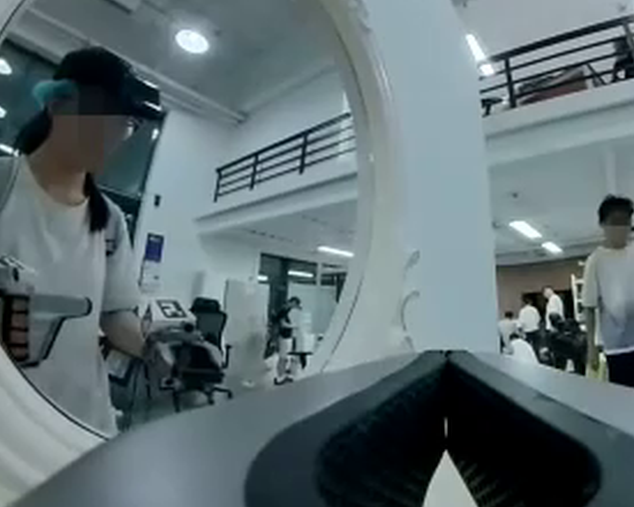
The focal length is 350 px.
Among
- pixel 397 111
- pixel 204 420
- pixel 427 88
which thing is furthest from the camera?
pixel 427 88

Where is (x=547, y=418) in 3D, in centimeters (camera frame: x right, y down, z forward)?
(4.5, 3.7, 6.1)

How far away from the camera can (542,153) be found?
7.821 ft

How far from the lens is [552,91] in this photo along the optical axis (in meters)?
2.46

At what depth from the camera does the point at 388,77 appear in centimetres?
50.9

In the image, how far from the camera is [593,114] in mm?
2026

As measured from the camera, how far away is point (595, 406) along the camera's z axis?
0.197ft

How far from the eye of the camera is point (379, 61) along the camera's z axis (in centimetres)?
49.0

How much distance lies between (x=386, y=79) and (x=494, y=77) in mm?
3328

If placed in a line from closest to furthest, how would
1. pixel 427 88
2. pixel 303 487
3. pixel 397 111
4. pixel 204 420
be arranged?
pixel 303 487 → pixel 204 420 → pixel 397 111 → pixel 427 88

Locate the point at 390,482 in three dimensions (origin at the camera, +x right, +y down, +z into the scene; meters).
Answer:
(0.015, 0.062, 0.087)

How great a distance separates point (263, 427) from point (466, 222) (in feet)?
2.54

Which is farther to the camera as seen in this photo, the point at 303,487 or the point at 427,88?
the point at 427,88

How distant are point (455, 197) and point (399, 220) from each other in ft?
0.92

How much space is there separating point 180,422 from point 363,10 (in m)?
0.56

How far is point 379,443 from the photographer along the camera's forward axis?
0.271 ft

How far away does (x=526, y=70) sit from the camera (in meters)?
2.79

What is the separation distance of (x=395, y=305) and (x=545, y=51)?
3854 mm

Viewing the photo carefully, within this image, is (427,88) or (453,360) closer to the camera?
(453,360)

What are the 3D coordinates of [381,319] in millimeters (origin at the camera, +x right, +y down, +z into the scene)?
(81, 87, 459)

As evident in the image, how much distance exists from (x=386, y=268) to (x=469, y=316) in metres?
0.33

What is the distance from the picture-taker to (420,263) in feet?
1.79
